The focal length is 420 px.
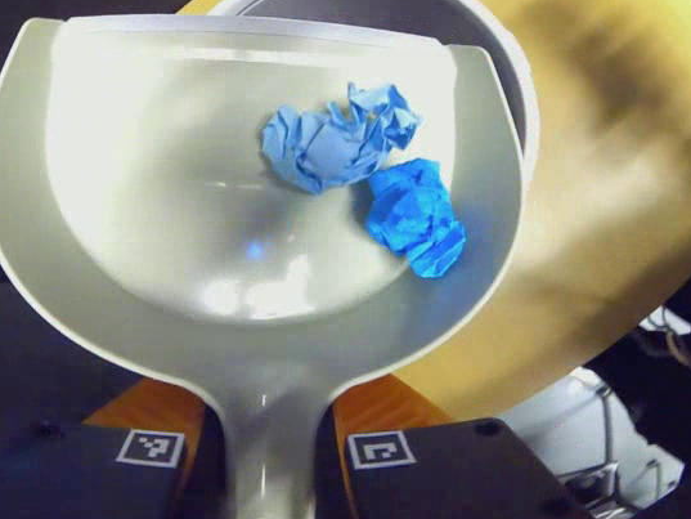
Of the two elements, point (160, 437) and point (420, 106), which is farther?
point (420, 106)

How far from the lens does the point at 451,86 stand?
0.529ft

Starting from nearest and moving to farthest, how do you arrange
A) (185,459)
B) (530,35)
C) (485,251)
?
(185,459), (485,251), (530,35)

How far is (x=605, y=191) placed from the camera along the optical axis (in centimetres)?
45.2

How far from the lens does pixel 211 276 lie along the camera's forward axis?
0.144 meters

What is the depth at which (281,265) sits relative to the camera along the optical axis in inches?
5.93

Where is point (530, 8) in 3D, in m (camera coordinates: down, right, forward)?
(-0.364, 0.278, 0.424)

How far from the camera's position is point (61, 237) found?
0.124 meters

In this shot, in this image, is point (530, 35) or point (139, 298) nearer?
point (139, 298)

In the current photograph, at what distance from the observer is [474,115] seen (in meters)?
0.159

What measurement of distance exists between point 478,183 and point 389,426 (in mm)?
110

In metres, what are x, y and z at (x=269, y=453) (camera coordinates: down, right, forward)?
(0.062, -0.018, 0.101)

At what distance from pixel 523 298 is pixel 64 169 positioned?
0.490 metres

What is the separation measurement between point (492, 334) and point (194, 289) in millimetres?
430

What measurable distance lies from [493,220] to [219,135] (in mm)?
110

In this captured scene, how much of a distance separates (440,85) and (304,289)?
0.367ft

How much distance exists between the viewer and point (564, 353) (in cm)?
48.3

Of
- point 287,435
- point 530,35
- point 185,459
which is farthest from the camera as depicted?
point 530,35

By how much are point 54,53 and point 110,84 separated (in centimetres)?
3.1

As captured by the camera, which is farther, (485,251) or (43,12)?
(43,12)

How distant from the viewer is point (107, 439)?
73 mm

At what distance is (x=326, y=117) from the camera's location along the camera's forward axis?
0.481 feet

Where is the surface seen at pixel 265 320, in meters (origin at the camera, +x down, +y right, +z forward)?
(0.026, -0.028, 0.148)
